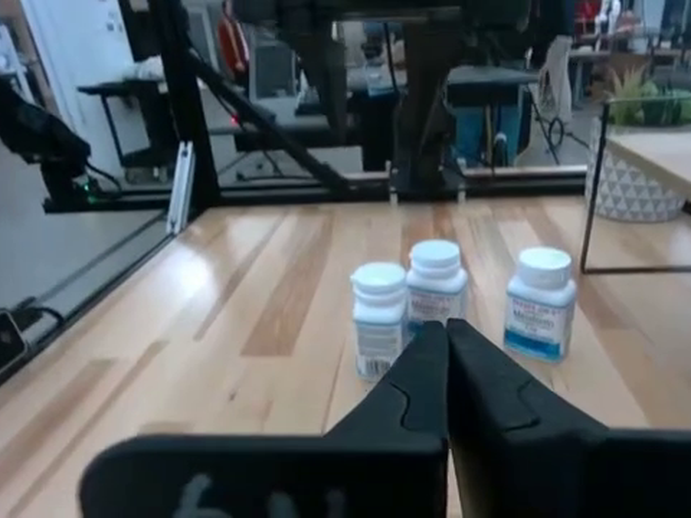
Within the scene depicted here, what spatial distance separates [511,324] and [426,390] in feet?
1.057

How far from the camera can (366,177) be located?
0.804 m

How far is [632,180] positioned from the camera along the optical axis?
56.9 centimetres

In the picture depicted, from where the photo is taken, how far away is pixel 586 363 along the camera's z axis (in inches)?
13.86

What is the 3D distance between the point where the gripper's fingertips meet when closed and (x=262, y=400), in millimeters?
276

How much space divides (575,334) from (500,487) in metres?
0.376

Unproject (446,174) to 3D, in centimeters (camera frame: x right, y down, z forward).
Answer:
(16.6, -13.7, 74.9)

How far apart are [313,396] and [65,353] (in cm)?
23.8

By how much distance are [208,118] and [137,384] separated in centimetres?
48.1

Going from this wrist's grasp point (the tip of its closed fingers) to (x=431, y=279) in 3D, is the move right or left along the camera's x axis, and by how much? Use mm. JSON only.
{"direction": "right", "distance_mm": 45}

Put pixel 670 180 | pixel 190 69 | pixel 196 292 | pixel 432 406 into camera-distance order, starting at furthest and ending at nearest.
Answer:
pixel 190 69, pixel 196 292, pixel 670 180, pixel 432 406

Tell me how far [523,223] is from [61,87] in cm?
322.8

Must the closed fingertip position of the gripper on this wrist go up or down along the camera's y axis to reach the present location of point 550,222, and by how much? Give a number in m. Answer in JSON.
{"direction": "up", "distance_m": 0.071}

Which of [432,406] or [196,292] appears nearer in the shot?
[432,406]

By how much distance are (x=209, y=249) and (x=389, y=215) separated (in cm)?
25.6

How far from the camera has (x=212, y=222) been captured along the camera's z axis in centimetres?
73.1

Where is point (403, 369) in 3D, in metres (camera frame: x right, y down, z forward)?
(0.010, 0.018, 0.077)

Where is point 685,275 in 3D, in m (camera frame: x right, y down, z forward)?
(0.362, 0.017, 0.456)

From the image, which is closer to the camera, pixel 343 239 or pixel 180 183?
pixel 343 239

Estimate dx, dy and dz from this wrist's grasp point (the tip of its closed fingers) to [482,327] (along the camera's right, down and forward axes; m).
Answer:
(0.101, 0.042, 0.304)

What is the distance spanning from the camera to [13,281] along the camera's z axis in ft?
1.938

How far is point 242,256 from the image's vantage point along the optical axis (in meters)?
0.605

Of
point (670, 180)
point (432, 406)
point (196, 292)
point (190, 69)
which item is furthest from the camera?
point (190, 69)

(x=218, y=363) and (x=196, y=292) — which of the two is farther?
(x=196, y=292)

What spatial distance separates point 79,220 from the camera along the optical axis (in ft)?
2.586

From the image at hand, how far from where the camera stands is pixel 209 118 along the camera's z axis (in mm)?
750

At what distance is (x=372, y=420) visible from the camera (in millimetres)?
61
